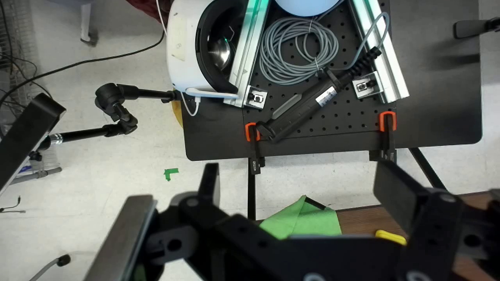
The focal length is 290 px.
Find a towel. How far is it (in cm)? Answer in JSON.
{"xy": [312, 220], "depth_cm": 62.4}
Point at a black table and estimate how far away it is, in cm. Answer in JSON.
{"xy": [218, 140], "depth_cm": 65.5}
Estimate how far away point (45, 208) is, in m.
1.608
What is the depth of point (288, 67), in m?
0.591
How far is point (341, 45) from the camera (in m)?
0.583
